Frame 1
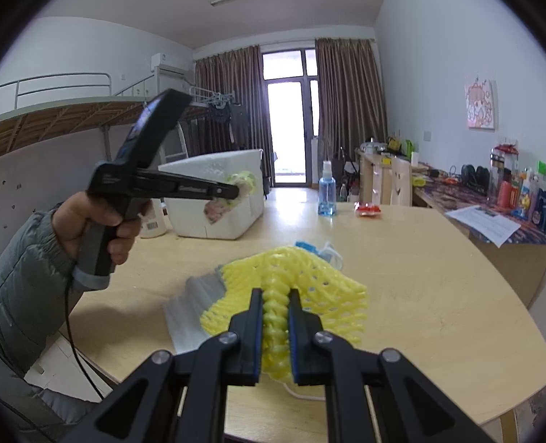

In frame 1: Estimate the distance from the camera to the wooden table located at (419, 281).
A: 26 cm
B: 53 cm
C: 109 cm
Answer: A
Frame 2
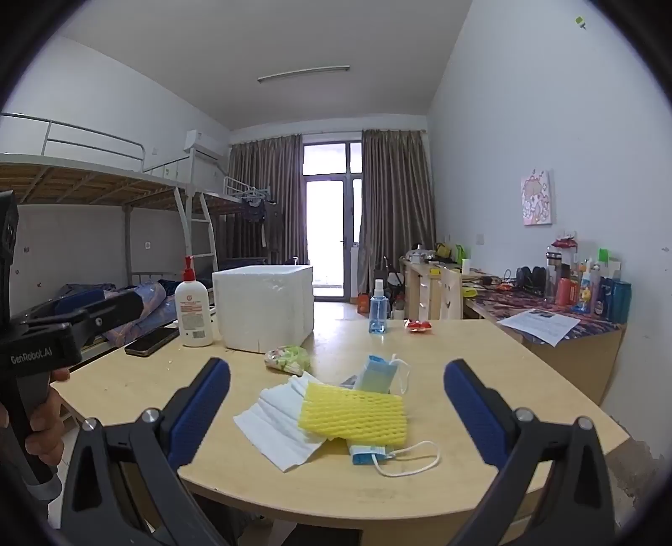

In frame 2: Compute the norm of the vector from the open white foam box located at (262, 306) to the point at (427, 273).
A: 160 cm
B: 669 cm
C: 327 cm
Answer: A
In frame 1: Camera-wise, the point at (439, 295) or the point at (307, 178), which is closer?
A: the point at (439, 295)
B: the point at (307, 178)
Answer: A
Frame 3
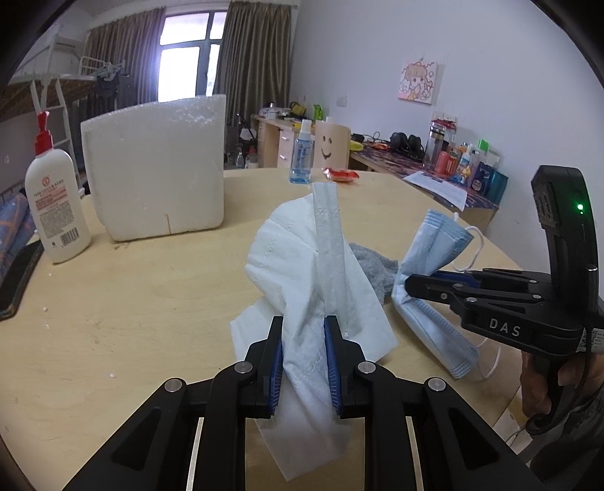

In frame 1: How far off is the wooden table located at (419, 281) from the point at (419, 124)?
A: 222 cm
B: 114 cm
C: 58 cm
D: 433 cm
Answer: A
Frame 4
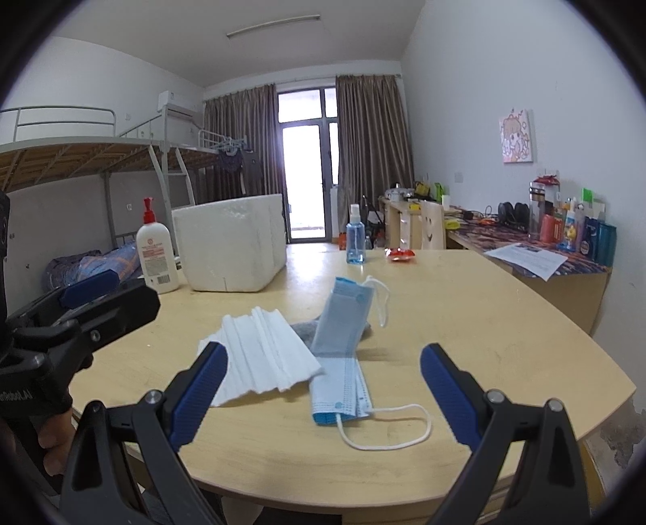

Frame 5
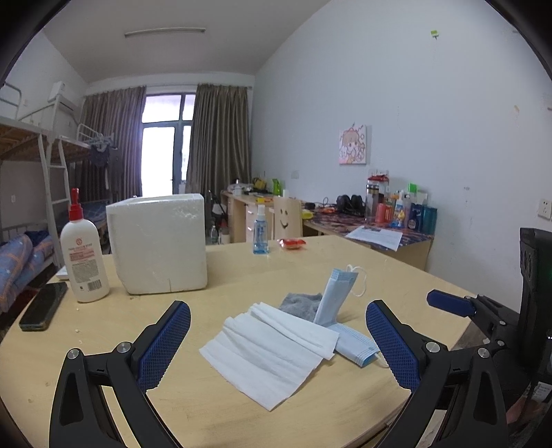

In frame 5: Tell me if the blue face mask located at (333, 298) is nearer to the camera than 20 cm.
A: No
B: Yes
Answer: A
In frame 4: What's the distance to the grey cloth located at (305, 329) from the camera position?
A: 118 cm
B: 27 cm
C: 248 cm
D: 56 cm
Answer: B
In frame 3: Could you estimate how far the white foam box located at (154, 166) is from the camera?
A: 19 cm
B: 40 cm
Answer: A
